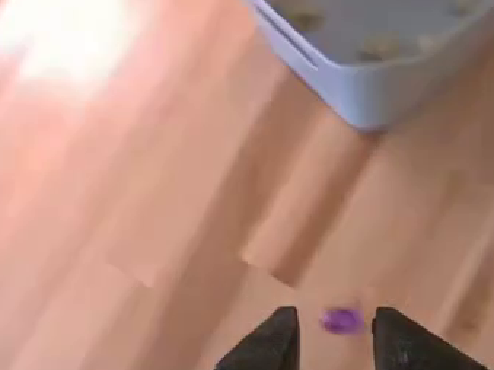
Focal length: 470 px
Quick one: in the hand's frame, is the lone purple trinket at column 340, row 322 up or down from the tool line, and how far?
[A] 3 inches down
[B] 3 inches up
[A]
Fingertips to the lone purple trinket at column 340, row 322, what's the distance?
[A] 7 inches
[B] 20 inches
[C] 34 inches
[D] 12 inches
[A]
